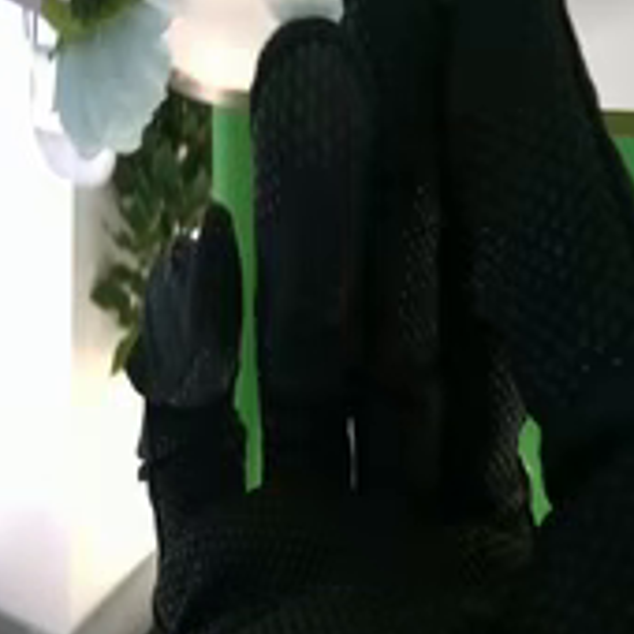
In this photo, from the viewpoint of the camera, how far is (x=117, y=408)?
2.777m

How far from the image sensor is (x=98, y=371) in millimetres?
2629

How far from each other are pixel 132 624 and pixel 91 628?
36.0 cm

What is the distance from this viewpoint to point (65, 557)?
254.3cm

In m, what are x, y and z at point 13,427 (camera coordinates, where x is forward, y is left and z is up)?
(2.558, 1.758, -0.356)

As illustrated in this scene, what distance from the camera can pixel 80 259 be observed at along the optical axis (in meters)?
2.450

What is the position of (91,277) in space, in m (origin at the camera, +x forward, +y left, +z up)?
(2.526, 1.310, 0.131)

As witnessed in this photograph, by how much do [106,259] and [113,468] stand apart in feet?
2.503

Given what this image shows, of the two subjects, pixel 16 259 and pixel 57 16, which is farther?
pixel 16 259

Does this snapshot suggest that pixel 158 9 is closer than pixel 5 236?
Yes

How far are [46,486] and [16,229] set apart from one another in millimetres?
844

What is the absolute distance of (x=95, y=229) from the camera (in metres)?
2.517

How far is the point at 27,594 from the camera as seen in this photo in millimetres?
2617

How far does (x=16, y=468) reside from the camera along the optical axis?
257.3 centimetres

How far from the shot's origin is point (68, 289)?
241.8cm

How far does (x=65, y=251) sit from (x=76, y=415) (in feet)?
1.751

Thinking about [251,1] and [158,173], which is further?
[158,173]
